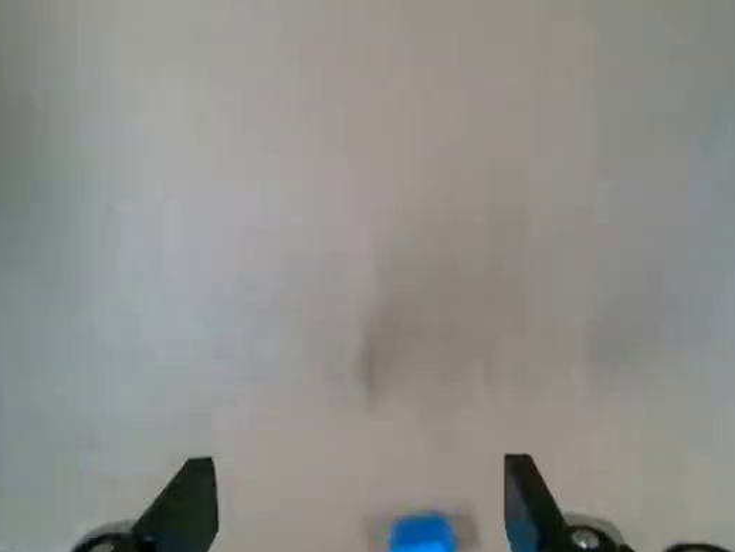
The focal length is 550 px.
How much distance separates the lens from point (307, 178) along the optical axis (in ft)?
0.658

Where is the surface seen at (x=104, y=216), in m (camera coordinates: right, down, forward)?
(-0.100, -0.023, 0.213)

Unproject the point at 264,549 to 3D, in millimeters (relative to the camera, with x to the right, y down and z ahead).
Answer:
(-42, 113, 229)

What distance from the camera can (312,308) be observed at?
0.209 m

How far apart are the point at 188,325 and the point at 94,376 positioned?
0.151 ft

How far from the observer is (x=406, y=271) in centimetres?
20.2

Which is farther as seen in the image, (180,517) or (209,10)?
(209,10)

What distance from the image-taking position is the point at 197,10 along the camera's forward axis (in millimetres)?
196

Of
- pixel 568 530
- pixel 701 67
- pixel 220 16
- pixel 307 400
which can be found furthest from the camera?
pixel 307 400

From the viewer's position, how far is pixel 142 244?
0.213 metres

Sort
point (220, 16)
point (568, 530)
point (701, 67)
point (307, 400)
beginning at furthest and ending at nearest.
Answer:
point (307, 400), point (220, 16), point (701, 67), point (568, 530)

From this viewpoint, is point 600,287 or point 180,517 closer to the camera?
point 180,517

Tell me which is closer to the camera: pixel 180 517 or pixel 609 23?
pixel 180 517

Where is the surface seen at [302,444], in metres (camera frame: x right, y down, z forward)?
(-0.025, 0.067, 0.219)

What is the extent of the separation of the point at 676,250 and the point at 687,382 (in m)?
0.051

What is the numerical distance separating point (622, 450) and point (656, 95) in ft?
0.426

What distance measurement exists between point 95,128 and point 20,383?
0.109 metres

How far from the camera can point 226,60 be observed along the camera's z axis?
19.8 cm

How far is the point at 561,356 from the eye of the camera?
20.0cm

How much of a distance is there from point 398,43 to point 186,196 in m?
0.095

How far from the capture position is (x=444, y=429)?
0.211 metres

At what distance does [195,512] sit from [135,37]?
16.3 centimetres

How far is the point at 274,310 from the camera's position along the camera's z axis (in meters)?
0.211
